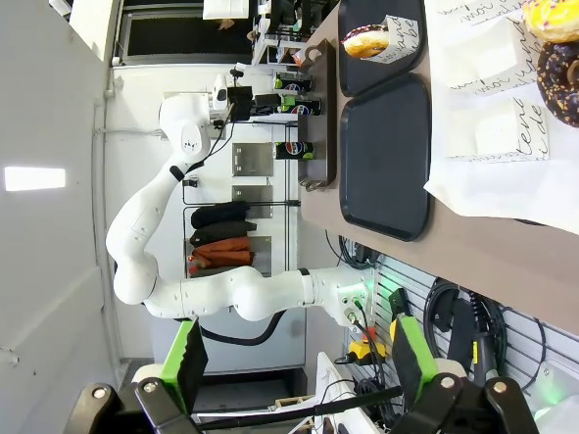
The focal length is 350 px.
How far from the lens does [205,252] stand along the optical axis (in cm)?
397.0

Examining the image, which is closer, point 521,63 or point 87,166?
point 521,63

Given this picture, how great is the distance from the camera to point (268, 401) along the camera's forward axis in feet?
12.414

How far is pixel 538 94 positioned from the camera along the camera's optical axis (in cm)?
27.1

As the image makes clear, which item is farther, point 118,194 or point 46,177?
point 118,194

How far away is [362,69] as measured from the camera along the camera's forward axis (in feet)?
2.237

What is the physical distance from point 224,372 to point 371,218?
3818 millimetres

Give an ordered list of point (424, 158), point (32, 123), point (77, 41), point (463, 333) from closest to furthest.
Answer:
point (424, 158) < point (463, 333) < point (32, 123) < point (77, 41)

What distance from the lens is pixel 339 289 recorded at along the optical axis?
99.3 cm

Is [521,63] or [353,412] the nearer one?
[521,63]

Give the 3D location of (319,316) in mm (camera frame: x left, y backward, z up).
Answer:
(-308, -3490, -1011)

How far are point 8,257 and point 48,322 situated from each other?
2.474 feet

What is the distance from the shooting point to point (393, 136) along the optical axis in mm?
584

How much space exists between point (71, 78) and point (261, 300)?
9.946 feet

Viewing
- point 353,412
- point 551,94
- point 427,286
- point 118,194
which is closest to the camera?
point 551,94

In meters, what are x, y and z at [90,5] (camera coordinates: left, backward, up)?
(2.244, -3.056, 2.410)

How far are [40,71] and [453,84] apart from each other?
2.997 meters

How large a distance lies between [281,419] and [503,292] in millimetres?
469

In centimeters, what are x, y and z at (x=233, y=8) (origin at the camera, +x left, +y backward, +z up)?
(39.4, -219.3, 147.9)

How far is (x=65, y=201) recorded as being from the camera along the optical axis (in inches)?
109.77

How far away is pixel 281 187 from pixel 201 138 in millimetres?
3438

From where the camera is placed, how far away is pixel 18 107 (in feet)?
6.384

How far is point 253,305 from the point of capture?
3.096 ft
